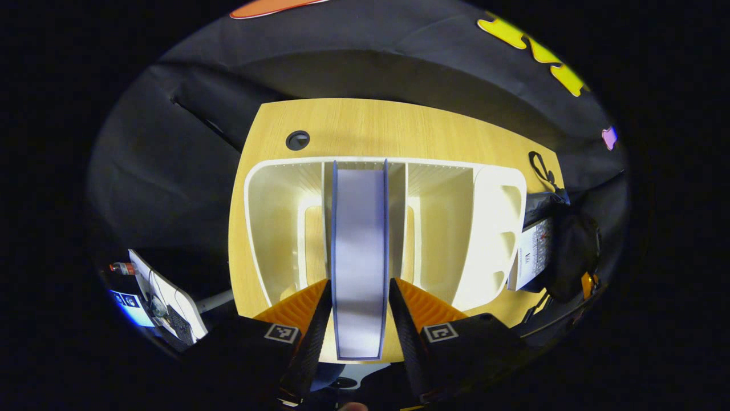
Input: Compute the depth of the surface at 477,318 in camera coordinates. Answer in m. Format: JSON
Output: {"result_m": 0.063}
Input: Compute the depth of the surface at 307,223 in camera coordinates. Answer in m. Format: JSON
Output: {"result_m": 0.328}
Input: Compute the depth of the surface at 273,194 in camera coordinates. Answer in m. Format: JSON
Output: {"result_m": 0.215}
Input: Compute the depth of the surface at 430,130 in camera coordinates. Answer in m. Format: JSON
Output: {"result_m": 0.371}
